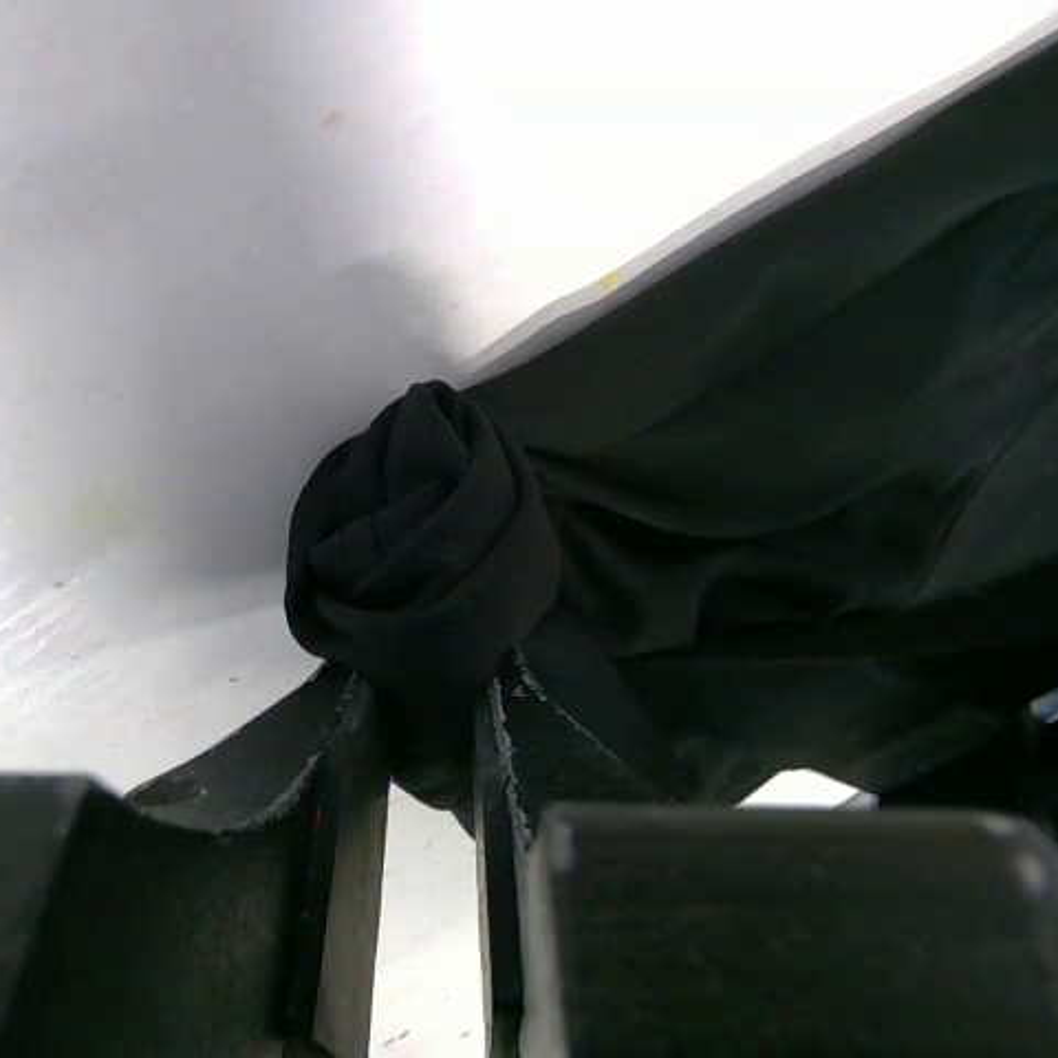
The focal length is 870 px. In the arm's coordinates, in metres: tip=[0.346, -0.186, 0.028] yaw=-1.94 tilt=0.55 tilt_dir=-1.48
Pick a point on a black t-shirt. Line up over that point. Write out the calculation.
Black t-shirt: pixel (807, 441)
Where the gripper would land: (394, 576)
Gap right in the image ≈ 0.096 m
Gap up in the image ≈ 0.006 m
Image right, in the arm's axes = (cos(yaw), sin(yaw)) = (cos(-1.94), sin(-1.94)) = (-0.361, -0.933)
Image up, in the arm's axes = (-sin(yaw), cos(yaw)) = (0.933, -0.361)
Move = gap right × image right + gap up × image up = 0.096 × (-0.361, -0.933) + 0.006 × (0.933, -0.361) = (-0.029, -0.092) m
New position = tip + move = (0.346, -0.186) + (-0.029, -0.092) = (0.317, -0.278) m
Distance to move = √((-0.029)² + (-0.092)²) = 0.096 m
Already lined up (within 0.02 m)? 0.096 ≥ 0.02, so no
